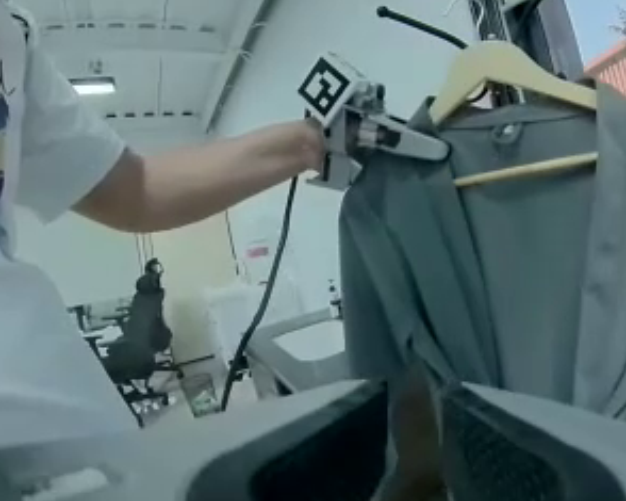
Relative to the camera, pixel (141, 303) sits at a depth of 104 inches.
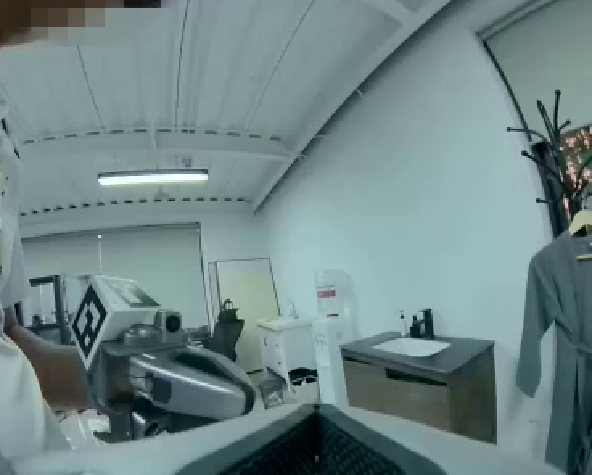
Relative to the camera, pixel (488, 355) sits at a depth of 34 inches.
